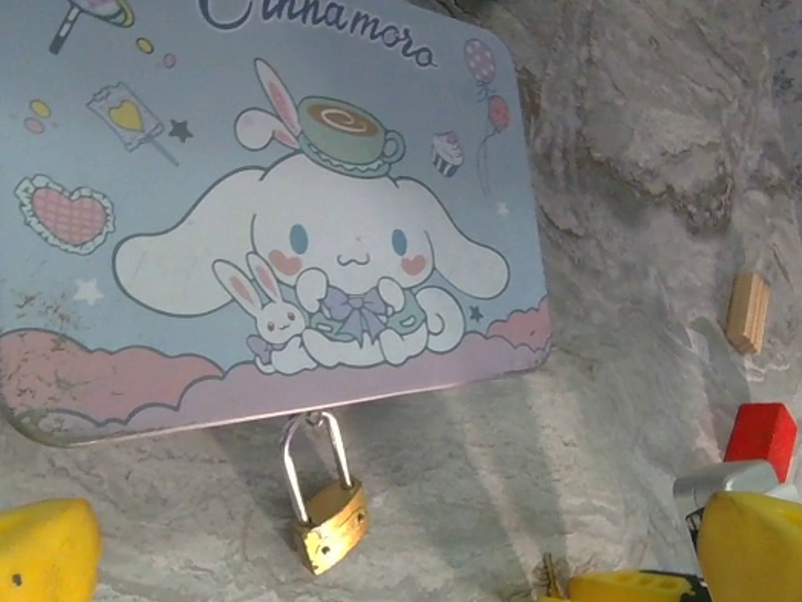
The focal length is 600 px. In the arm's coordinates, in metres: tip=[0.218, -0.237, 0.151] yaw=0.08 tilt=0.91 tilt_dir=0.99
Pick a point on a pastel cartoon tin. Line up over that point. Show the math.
Pastel cartoon tin: at (196, 166)
Spot straight below the gripper: (141, 483)
Error right in the image ≈ -0.015 m, after correcting for the viewing angle (in raw pixels, the point is right of the landing spot)
Error up in the image ≈ 0.080 m
Image right, in the arm's axes = (cos(yaw), sin(yaw)) = (cos(0.08), sin(0.08)) = (0.997, 0.080)
Image up, in the arm's axes = (-sin(yaw), cos(yaw)) = (-0.080, 0.997)
Move = error right × image right + error up × image up = -0.015 × (0.997, 0.080) + 0.080 × (-0.080, 0.997) = (-0.021, 0.079) m
New position = tip + move = (0.218, -0.237) + (-0.021, 0.079) = (0.197, -0.158) m
Length of the move = √((-0.021)² + 0.079²) = 0.082 m
Already lined up (within 0.02 m)? 0.082 ≥ 0.02, so no
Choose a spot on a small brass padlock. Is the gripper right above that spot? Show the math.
Small brass padlock: at (326, 518)
Spot straight below the gripper: (141, 483)
Error right in the image ≈ 0.059 m
Error up in the image ≈ -0.014 m
Image right, in the arm's axes = (cos(yaw), sin(yaw)) = (cos(0.08), sin(0.08)) = (0.997, 0.080)
Image up, in the arm's axes = (-sin(yaw), cos(yaw)) = (-0.080, 0.997)
Move = error right × image right + error up × image up = 0.059 × (0.997, 0.080) + (-0.014) × (-0.080, 0.997) = (0.060, -0.009) m
New position = tip + move = (0.218, -0.237) + (0.060, -0.009) = (0.278, -0.246) m
Length of the move = √(0.060² + (-0.009)²) = 0.061 m
Lined up (within 0.02 m)? 0.061 ≥ 0.02, so no
